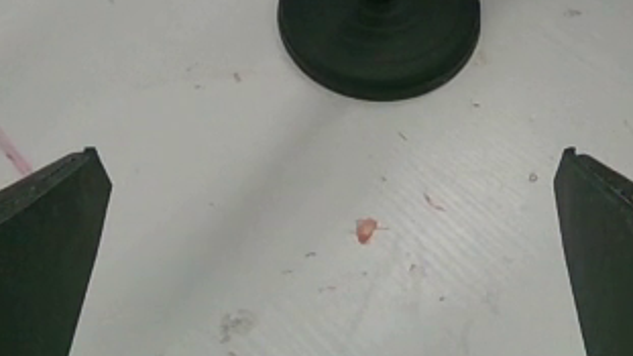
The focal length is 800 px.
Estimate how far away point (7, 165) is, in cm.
38.7
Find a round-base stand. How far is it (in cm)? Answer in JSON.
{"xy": [395, 49], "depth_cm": 41.4}
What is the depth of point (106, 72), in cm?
41.8
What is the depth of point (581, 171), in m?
0.137
